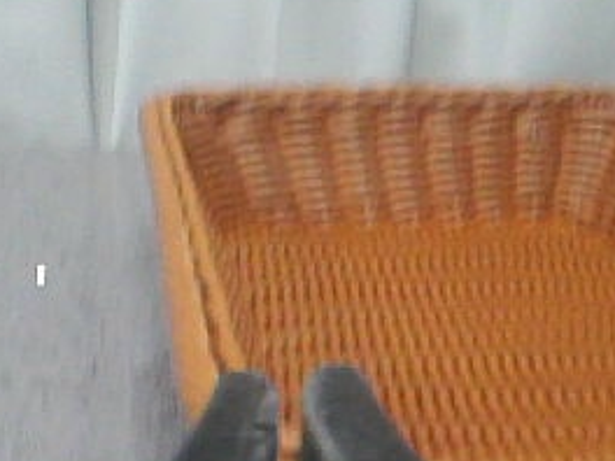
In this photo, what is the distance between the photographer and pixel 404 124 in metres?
0.522

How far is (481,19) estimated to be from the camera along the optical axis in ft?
2.219

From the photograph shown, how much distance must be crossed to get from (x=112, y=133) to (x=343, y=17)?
0.490ft

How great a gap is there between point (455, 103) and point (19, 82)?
0.256m

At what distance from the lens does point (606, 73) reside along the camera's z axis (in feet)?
2.188

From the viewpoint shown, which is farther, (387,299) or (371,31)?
(371,31)

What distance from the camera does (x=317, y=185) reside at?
0.513 m

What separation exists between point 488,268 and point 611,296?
0.050 metres

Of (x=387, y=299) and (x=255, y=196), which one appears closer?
(x=387, y=299)

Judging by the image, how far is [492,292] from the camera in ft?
1.476

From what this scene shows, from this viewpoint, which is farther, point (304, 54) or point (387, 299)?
point (304, 54)

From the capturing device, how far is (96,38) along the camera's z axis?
642mm

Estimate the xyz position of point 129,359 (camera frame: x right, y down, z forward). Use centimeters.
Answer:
(-6.2, 4.5, 40.3)

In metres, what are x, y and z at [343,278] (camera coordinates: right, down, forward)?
(0.014, 0.019, 0.457)

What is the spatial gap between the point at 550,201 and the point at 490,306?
0.120 meters

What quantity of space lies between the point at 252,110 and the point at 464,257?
0.113 meters

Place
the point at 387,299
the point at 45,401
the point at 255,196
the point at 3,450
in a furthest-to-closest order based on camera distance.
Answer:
1. the point at 255,196
2. the point at 387,299
3. the point at 45,401
4. the point at 3,450

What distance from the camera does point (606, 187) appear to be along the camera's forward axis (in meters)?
0.526

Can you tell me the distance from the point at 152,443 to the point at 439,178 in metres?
0.225

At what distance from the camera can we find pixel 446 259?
0.480 meters

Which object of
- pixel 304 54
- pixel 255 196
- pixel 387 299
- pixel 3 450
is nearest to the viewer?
pixel 3 450

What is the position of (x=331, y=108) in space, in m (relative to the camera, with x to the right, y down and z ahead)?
(0.011, -0.055, 0.515)

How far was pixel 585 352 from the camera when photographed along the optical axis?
40.2cm
